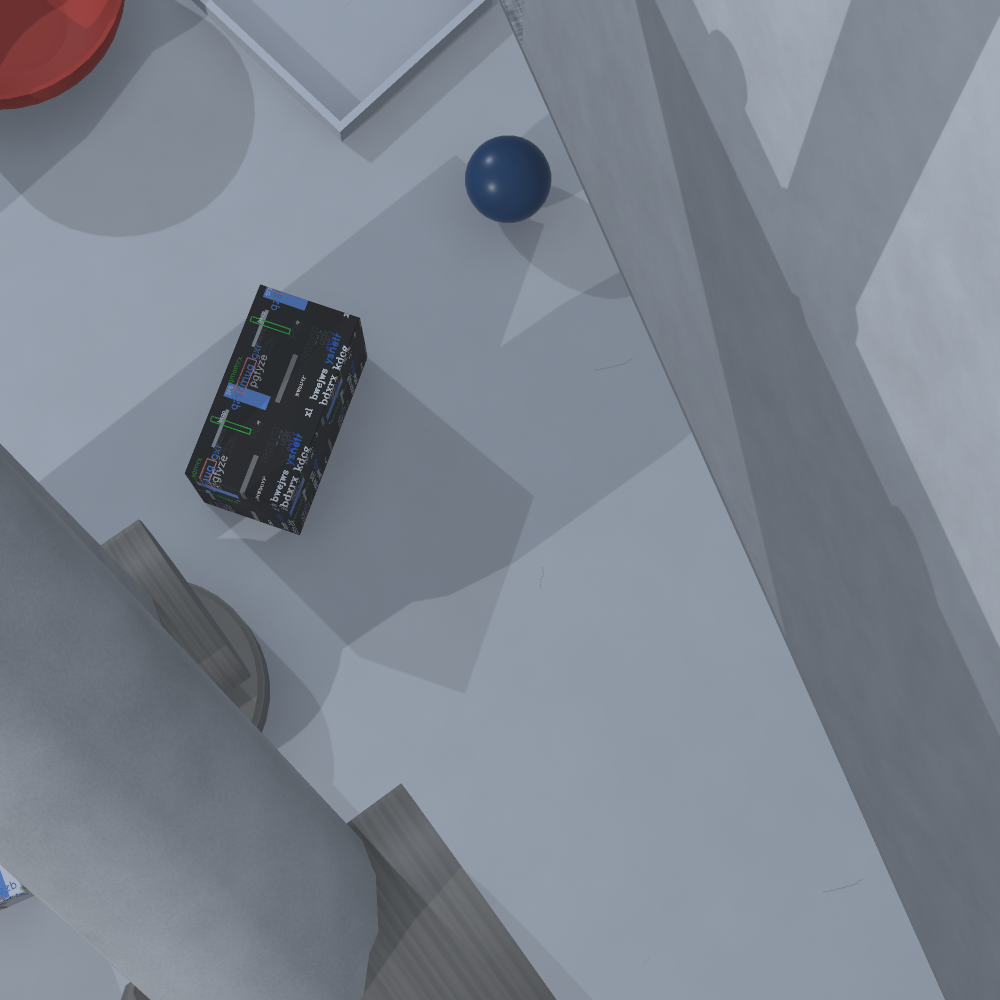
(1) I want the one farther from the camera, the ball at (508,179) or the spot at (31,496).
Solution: My answer is the ball at (508,179).
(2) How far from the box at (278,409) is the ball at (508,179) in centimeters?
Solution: Close to 21.4 cm.
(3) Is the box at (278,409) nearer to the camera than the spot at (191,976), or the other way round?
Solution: Closer: the spot at (191,976)
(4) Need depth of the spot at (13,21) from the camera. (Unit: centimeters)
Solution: The depth is 117.7 cm.
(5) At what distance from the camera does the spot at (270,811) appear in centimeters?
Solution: Approximately 51.0 cm.
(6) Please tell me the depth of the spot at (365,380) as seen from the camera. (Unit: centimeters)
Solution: I'd estimate 112.7 cm.
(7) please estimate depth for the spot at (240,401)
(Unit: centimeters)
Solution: 104.0 cm, roughly.
